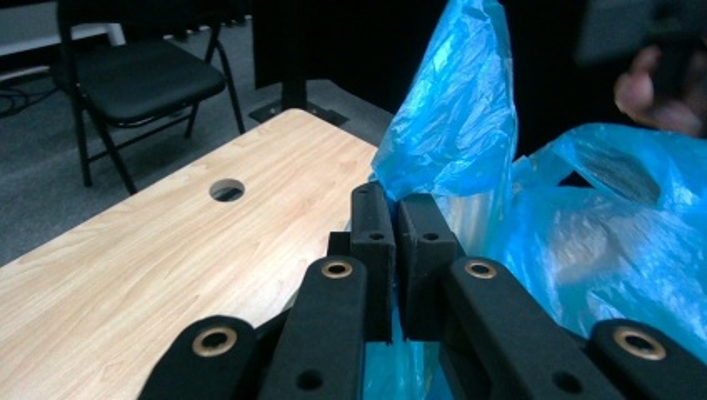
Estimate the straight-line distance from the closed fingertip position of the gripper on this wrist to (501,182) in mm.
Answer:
42

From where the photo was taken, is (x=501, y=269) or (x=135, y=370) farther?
(x=135, y=370)

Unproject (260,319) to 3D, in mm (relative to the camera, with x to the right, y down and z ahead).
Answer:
(-100, 132, 397)

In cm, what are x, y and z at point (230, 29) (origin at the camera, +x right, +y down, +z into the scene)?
(-75.4, -106.5, 224.3)

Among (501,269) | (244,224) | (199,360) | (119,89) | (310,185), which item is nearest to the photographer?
(199,360)

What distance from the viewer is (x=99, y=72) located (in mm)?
990

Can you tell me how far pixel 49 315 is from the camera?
0.369 meters

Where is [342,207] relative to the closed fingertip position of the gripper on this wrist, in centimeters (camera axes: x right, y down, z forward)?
(-2.4, 0.5, 42.2)

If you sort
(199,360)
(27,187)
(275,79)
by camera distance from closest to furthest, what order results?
1. (199,360)
2. (27,187)
3. (275,79)

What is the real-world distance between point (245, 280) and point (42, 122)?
1617mm

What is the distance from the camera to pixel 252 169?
567mm

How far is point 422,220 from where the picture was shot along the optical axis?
8.7cm

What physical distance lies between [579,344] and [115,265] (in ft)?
1.573

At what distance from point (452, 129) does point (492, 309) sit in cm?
6.9

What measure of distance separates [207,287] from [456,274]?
1.318ft

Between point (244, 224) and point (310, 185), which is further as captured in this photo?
point (310, 185)

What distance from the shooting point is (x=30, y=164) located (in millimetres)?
1312

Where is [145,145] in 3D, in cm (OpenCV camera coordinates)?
(-81.5, -21.3, 142.3)

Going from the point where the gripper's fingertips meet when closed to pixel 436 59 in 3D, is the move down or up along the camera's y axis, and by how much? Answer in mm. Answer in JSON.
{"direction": "up", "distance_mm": 53}

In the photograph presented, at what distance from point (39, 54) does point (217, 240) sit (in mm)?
1874

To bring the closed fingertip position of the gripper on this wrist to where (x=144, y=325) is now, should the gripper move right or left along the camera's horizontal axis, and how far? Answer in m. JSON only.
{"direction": "left", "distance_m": 0.228}

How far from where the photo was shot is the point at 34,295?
1.250ft

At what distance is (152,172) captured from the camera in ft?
4.351

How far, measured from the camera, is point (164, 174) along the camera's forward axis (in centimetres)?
133.0

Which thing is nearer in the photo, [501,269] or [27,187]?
[501,269]

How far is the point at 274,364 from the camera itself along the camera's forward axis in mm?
50

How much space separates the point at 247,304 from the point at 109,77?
2.984 ft
